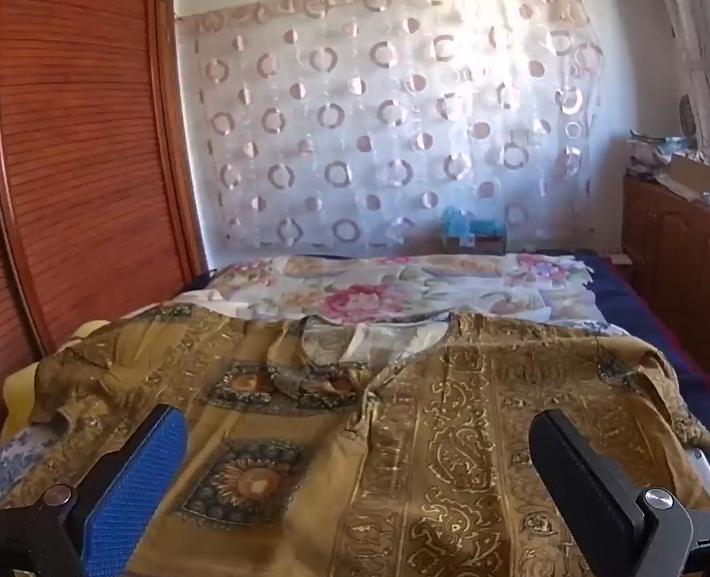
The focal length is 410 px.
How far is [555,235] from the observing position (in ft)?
6.46

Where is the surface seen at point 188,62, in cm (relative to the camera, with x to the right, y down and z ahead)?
(-96.6, -129.9, 195.4)

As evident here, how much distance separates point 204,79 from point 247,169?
60.3cm

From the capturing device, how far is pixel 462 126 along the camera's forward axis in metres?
1.88

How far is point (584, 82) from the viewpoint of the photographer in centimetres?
163.3

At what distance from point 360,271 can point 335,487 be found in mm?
1184

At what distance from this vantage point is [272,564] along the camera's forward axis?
200 millimetres

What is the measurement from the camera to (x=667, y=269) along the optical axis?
1.44 m

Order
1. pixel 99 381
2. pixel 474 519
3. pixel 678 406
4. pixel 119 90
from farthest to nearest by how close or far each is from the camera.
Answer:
1. pixel 119 90
2. pixel 99 381
3. pixel 678 406
4. pixel 474 519

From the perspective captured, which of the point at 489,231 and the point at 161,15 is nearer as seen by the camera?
the point at 161,15

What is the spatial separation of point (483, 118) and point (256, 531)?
2.02m

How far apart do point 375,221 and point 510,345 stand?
181.7 centimetres

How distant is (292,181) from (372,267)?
94.1cm

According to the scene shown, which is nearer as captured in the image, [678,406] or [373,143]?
[678,406]

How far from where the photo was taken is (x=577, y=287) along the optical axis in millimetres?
1124

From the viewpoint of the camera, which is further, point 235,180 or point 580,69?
point 235,180

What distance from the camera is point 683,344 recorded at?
1306mm

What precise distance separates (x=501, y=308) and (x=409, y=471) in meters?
0.89

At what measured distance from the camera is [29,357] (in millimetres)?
744

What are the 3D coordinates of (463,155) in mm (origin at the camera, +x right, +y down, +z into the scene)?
(547, -674, 1939)

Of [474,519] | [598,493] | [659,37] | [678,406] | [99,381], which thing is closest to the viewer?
[598,493]

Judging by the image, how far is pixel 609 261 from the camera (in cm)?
131.3

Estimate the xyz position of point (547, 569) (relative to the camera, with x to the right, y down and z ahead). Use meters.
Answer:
(0.110, 0.162, 0.175)
